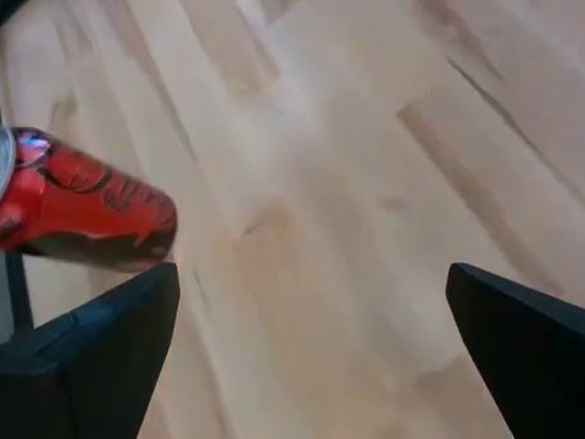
find the forward offset of the can from the fingertips along the approach axis
Give it in mm. Leave out the unit.
Answer: 82
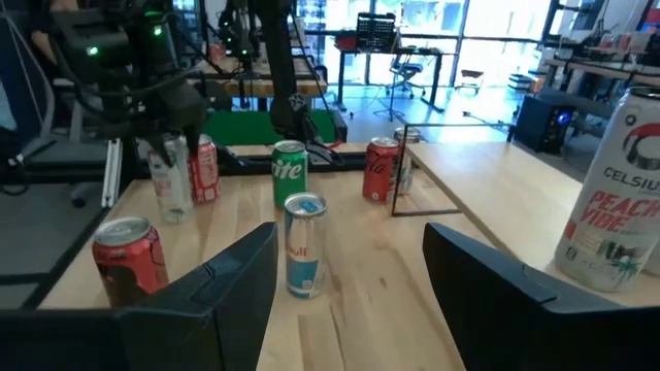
find the forward offset of the white can at (x=608, y=241) from the fingertips along the approach axis
Give it in mm. Leave out the unit.
Answer: 127
